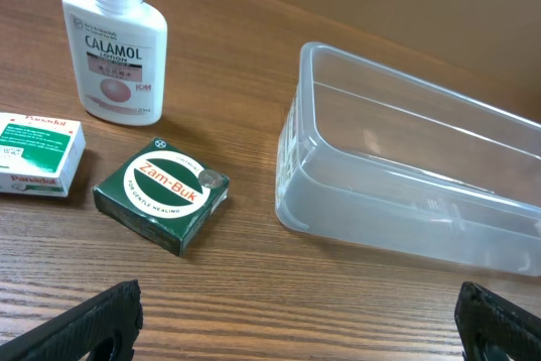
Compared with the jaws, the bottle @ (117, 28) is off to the left.
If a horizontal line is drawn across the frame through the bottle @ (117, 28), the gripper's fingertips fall below it.
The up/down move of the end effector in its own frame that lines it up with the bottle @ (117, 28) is 0.069 meters up.
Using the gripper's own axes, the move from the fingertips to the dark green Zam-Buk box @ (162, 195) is 0.091 meters to the left, 0.031 meters down and 0.119 meters forward.
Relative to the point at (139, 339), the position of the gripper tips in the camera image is higher.
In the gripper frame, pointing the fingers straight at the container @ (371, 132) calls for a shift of 0.073 meters to the right and 0.030 meters down.
